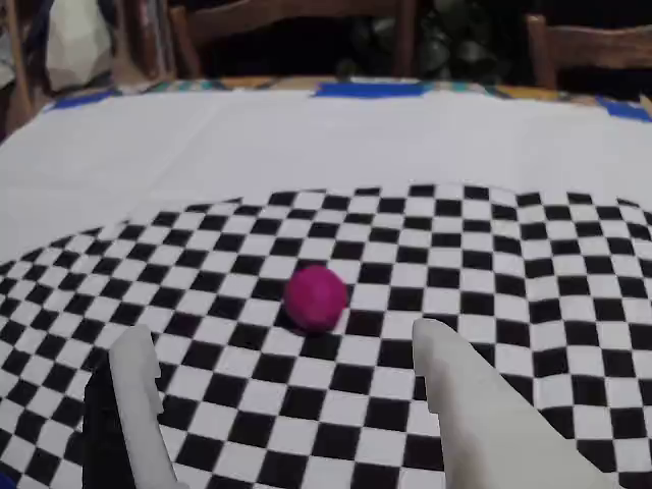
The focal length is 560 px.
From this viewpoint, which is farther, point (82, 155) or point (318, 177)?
point (82, 155)

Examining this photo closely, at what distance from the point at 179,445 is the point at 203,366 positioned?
52 mm

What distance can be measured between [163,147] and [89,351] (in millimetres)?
264

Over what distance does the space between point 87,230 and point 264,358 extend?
0.664 feet

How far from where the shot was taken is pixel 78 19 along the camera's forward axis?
1036mm

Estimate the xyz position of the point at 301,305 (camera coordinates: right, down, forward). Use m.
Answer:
(-0.033, 0.033, 0.280)

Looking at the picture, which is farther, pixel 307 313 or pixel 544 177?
pixel 544 177

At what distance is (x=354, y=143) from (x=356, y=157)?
0.088 ft

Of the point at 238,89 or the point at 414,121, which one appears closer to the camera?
the point at 414,121

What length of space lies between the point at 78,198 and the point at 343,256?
24.9cm

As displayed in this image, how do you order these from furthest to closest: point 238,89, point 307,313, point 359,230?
point 238,89 → point 359,230 → point 307,313

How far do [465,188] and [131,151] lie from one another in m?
0.31

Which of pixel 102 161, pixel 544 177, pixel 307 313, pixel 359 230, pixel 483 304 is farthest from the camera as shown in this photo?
pixel 102 161

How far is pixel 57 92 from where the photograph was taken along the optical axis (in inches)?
43.71

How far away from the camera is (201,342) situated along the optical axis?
28.8cm

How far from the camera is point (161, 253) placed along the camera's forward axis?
355 millimetres

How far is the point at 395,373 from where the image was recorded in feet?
0.88

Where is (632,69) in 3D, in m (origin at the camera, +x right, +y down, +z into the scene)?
(0.351, -0.225, 0.626)

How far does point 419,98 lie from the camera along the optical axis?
558 millimetres

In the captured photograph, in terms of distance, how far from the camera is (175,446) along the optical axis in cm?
23.0

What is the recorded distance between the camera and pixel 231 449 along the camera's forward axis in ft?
0.76

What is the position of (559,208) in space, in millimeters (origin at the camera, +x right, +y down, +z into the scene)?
(140, -23, 383)

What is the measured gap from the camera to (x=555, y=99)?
0.56 m
